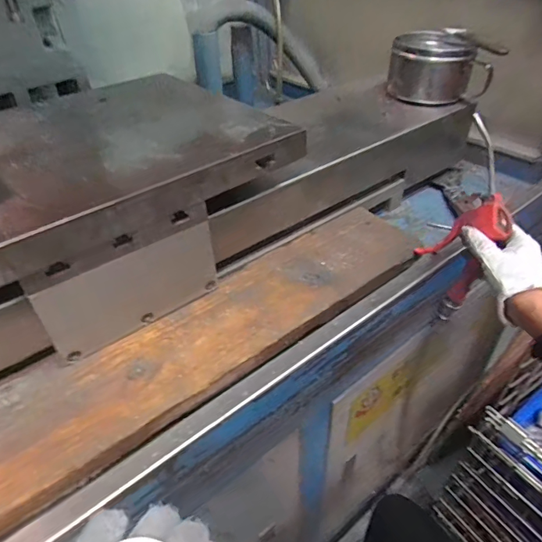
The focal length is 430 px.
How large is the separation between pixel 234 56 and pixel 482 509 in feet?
3.497

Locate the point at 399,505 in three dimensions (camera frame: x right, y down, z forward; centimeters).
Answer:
(19.1, 34.6, 63.2)

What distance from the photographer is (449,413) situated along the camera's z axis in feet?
2.984

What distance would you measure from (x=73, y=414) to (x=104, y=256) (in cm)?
14.7

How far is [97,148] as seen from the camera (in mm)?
446

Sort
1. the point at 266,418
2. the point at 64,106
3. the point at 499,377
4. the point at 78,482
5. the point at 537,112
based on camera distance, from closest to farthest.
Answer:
the point at 78,482
the point at 266,418
the point at 64,106
the point at 537,112
the point at 499,377

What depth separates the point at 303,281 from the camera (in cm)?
51.7

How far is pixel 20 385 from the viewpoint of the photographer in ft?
1.339

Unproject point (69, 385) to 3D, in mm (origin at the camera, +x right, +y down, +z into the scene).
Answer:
(-193, 109, 409)

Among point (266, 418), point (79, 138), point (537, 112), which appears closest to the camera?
point (266, 418)

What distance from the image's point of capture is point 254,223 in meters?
0.529

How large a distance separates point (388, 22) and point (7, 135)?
0.762 meters

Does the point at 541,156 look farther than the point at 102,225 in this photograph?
Yes

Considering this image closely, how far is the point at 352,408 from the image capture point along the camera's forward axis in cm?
56.9

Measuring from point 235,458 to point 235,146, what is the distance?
31.6cm

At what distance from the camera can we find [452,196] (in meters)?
0.699

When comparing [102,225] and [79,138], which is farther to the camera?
[79,138]

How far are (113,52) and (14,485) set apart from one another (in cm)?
90.1

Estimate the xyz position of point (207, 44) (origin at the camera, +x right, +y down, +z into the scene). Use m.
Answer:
(-0.134, -0.483, 0.910)

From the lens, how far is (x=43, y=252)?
13.69 inches

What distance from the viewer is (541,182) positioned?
2.261ft

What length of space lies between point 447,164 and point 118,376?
646mm

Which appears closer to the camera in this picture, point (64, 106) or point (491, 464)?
point (64, 106)
